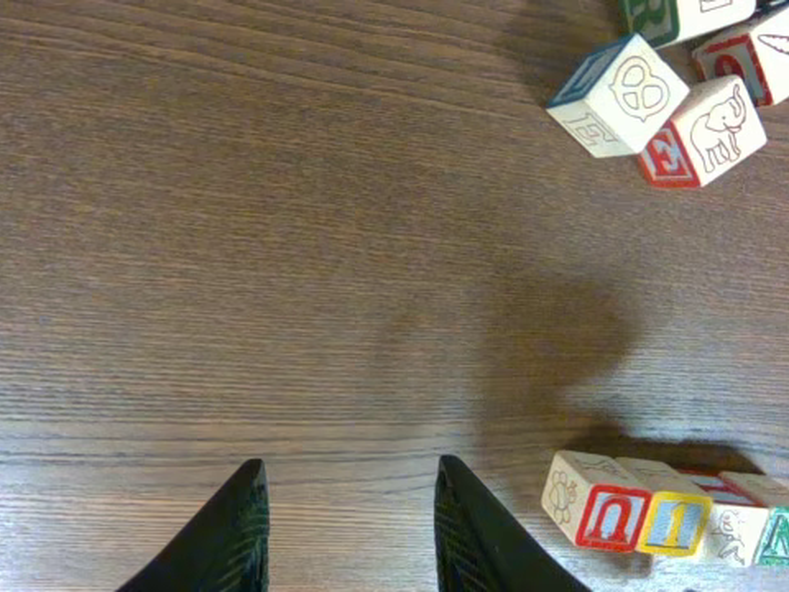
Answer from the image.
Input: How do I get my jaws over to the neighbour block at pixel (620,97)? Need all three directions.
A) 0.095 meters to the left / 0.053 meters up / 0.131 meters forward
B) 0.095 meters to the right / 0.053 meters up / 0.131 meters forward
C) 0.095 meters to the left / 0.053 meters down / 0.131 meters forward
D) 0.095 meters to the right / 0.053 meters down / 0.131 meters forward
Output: B
